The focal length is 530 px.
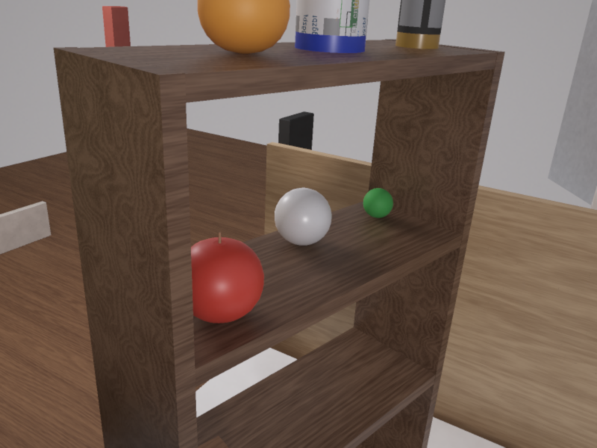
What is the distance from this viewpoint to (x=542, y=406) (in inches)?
37.05

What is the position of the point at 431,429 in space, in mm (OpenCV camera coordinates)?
(250, 385, 988)

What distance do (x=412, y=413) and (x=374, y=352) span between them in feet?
0.376

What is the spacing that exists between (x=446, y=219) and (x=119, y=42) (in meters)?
2.263

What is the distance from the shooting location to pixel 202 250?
44.3 centimetres

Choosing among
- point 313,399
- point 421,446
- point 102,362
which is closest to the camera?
point 102,362

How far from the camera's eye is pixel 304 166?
41.02 inches

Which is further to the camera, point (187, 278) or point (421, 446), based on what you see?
point (421, 446)

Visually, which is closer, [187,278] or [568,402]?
[187,278]

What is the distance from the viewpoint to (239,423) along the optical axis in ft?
2.152

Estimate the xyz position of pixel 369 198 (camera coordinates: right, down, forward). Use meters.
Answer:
(0.094, -0.033, 0.692)

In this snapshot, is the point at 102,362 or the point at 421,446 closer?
the point at 102,362

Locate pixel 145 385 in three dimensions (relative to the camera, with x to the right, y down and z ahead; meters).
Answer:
(-0.129, 0.136, 0.443)

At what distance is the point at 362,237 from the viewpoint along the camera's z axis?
0.651 m

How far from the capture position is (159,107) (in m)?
0.317

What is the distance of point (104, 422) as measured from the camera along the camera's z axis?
552mm

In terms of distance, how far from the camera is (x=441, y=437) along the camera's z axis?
971 mm

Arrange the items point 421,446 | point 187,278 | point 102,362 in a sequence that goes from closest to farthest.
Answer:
1. point 187,278
2. point 102,362
3. point 421,446

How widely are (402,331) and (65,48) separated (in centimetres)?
58.8

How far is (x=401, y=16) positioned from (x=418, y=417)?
577mm

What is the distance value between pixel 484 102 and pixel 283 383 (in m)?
0.446

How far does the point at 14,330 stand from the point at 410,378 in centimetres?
242.9

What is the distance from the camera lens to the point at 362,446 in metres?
0.919
